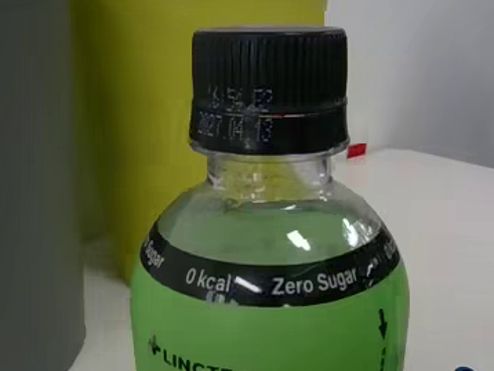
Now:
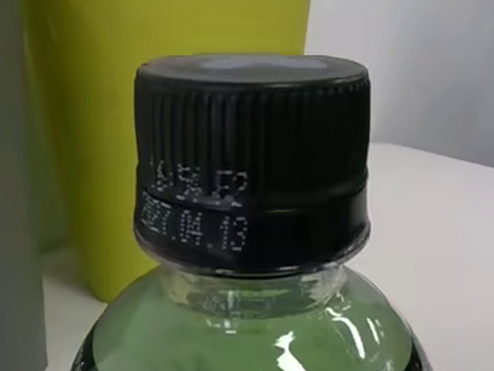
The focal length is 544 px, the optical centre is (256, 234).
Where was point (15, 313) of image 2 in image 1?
[61, 285]
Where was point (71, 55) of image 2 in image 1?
[111, 58]
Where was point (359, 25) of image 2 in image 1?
[370, 35]
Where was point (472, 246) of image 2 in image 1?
[478, 239]
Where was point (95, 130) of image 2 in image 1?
[131, 125]
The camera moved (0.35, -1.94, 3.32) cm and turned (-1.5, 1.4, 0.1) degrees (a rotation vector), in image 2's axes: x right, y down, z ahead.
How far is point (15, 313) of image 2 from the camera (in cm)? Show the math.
Same point in image 1: (61, 285)
Lens distortion: small
Without the rotation = (61, 285) rotated by (1.5, -1.4, -0.1) degrees = (46, 271)
Shift in y = 271 - 313 = -42 px
Pixels from centre = 271 - 234 = 37 px
Depth = (focal length * move down - pixels from centre * move ahead) / shift = (544 * (-1.94) - 37 * 3.32) / (-42) = (-1055.36 - 122.84) / (-42) = -1178.2 / (-42) = 28.1 cm
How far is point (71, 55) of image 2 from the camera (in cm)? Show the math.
Same point in image 1: (111, 58)
Lens distortion: small
Without the rotation = (111, 58) rotated by (1.5, -1.4, -0.1) degrees = (95, 41)
Shift in x = 95 - 71 = 24 px
Pixels from centre = 95 - 256 = -161 px
Depth = (focal length * move right - pixels from centre * move ahead) / shift = (544 * 0.35 - (-161) * 3.32) / 24 = (190.4 - (-534.52)) / 24 = 724.92 / 24 = 30.2 cm
